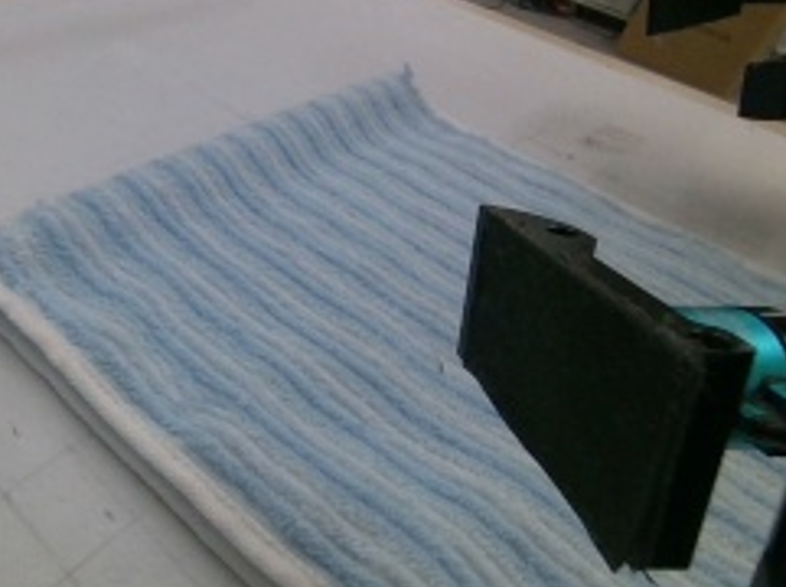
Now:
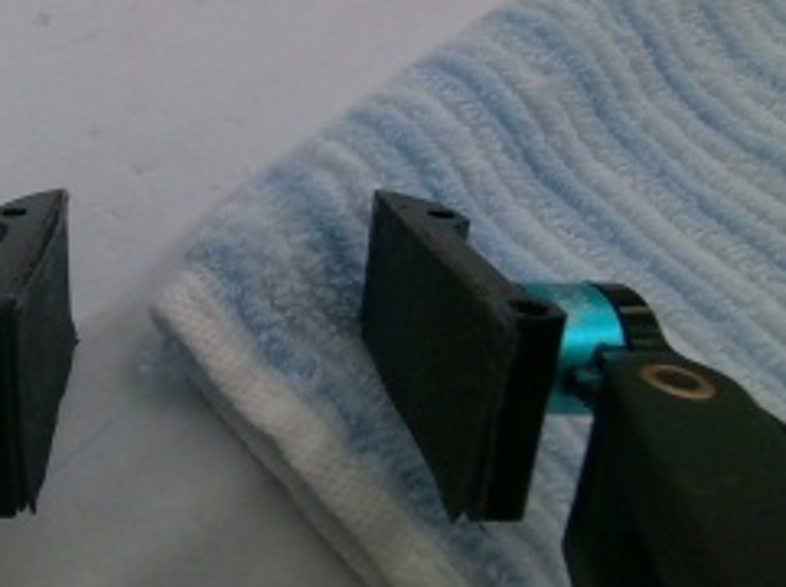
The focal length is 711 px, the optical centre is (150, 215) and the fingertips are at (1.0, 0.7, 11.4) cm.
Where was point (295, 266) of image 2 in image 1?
[25, 242]
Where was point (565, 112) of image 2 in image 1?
[176, 197]
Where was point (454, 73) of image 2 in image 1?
[120, 179]
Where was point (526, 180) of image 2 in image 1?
[152, 222]
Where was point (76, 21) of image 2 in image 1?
out of view
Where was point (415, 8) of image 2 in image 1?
[119, 166]
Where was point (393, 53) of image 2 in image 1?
[97, 177]
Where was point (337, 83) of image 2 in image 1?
[67, 187]
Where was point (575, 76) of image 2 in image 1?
[181, 183]
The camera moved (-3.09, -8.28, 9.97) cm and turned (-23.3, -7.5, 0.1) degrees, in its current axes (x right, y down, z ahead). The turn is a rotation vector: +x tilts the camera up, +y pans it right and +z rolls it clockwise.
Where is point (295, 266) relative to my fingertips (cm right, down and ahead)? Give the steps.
Match in image 1: (25, 242)
Lens distortion: small
Corrected for the turn = (25, 242) rotated by (23.3, 7.5, -0.1) degrees = (115, -58)
Parallax in y = -58 − 266 = -324 px
Pixels from centre = -58 − 215 = -273 px
Depth = (focal length × move down − pixels from centre × move ahead) ÷ parallax = (711 × (-8.28) − (-273) × 9.97) ÷ (-324) = (-5887.08 − (-2721.81)) ÷ (-324) = -3165.27 ÷ (-324) = 9.8 cm
Right of the camera = (x − centre x) × depth ÷ focal length = (295 − 150) × 9.8 ÷ 711 = 2.0 cm
Down from the camera = (y − centre y) × depth ÷ focal length = (266 − 215) × 9.8 ÷ 711 = 0.7 cm
Offset = (right, down, depth) − fingertips = (2.0, 0.7, 9.8) − (1.0, 0.7, 11.4) = (1.0, 0.0, -1.6) cm
Would closing now pinch that exact spot? yes
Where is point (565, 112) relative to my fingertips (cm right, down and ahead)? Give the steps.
Match in image 1: (176, 197)
Lens distortion: small
Corrected for the turn = (176, 197) rotated by (23.3, 7.5, -0.1) degrees = (279, -116)
Parallax in x = 279 − 565 = -286 px
Pixels from centre = 279 − 150 = 129 px
Depth = (focal length × move right − pixels from centre × move ahead) ÷ parallax = (711 × (-3.09) − 129 × 9.97) ÷ (-286) = (-2196.99 − 1286.13) ÷ (-286) = -3483.12 ÷ (-286) = 12.2 cm
Right of the camera = (x − centre x) × depth ÷ focal length = (565 − 150) × 12.2 ÷ 711 = 7.1 cm
Down from the camera = (y − centre y) × depth ÷ focal length = (112 − 215) × 12.2 ÷ 711 = -1.8 cm
Offset = (right, down, depth) − fingertips = (7.1, -1.8, 12.2) − (1.0, 0.7, 11.4) = (6.1, -2.5, 0.8) cm
Would closing now pinch that exact spot? no
